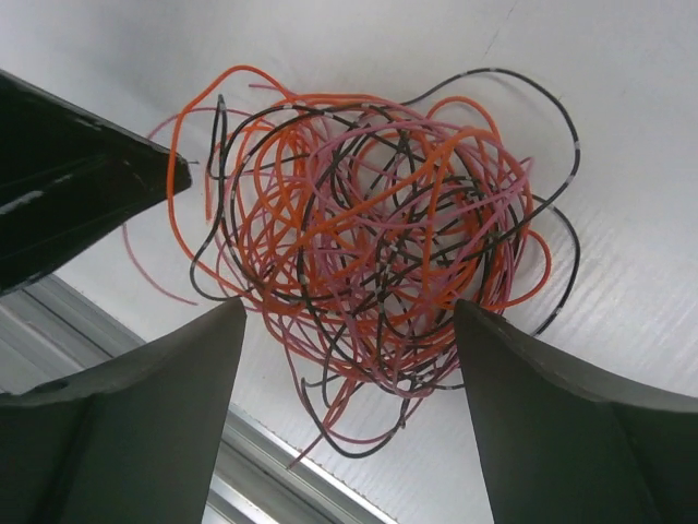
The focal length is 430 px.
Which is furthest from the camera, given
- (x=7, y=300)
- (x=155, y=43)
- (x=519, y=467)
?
(x=7, y=300)

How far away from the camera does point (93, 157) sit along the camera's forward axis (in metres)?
0.139

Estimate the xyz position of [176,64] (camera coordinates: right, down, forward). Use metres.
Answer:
(-0.085, -0.098, 0.205)

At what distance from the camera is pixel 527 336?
0.110 metres

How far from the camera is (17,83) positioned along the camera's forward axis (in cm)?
11.9

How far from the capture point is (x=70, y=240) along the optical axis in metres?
0.138

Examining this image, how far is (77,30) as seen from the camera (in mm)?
218

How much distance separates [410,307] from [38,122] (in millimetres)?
142

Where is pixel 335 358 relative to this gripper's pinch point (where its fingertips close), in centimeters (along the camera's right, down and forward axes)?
(-0.5, 2.1, 3.0)

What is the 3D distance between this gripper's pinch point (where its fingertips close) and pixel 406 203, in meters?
0.052

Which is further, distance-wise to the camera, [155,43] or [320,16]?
[155,43]

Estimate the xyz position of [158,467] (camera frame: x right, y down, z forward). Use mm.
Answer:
(-40, 42, 89)

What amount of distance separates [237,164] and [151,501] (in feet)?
0.486

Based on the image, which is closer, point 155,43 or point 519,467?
point 519,467

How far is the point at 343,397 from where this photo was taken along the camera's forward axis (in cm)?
19.5

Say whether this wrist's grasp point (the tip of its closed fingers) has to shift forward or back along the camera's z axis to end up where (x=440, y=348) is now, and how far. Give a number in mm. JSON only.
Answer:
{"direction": "forward", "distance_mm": 22}

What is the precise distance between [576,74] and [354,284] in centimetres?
11.6

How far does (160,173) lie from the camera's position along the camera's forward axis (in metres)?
0.161

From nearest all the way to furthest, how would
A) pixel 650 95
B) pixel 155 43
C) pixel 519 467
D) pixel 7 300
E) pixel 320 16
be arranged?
pixel 519 467 < pixel 650 95 < pixel 320 16 < pixel 155 43 < pixel 7 300

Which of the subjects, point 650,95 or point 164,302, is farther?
point 164,302

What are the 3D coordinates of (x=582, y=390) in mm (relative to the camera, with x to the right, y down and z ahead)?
(42, 22, 76)

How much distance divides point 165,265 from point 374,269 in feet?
0.383

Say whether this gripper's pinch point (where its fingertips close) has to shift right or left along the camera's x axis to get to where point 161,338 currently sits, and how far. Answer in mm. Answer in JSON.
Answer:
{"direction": "left", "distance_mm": 47}

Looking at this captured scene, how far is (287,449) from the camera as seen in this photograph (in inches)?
8.33

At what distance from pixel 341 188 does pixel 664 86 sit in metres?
0.126

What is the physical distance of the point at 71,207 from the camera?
0.136m

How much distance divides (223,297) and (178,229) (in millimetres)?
41
